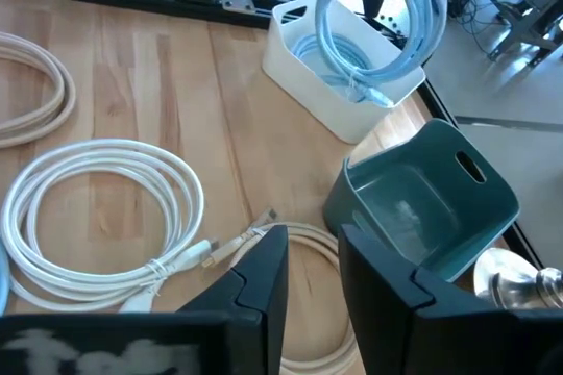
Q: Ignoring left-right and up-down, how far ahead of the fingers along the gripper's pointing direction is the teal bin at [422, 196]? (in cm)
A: 31.4cm.
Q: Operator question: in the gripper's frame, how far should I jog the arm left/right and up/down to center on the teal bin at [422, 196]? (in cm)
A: Right by 16.4cm, down by 11.2cm.
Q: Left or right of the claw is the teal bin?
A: Right.
